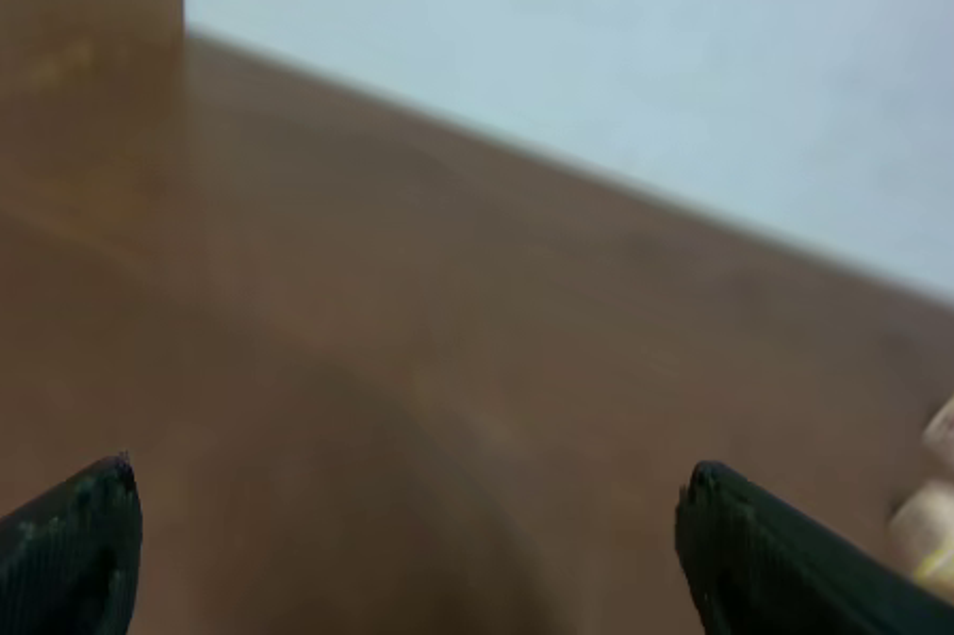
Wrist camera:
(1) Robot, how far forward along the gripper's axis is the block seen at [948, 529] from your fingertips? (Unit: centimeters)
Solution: 17.1
